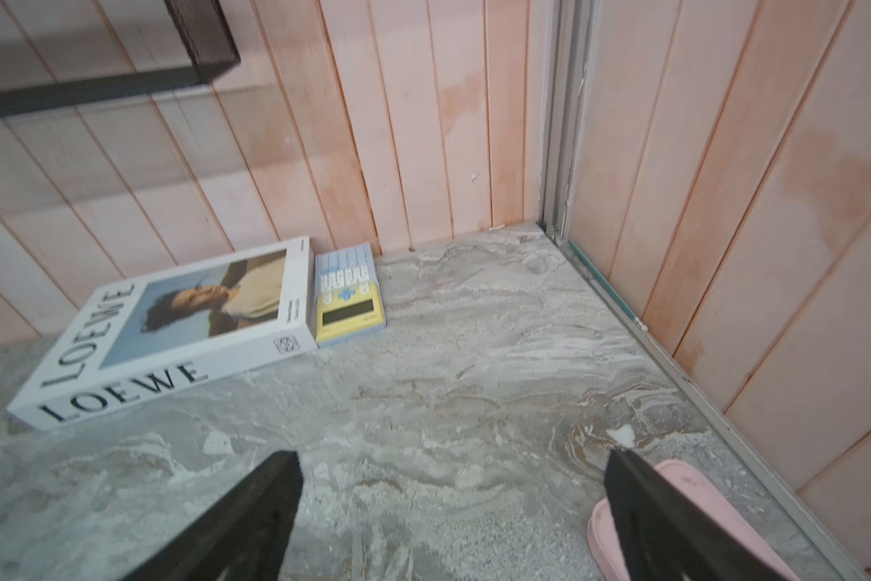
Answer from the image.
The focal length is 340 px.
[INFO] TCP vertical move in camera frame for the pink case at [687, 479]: down
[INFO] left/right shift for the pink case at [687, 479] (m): 0.156 to the right
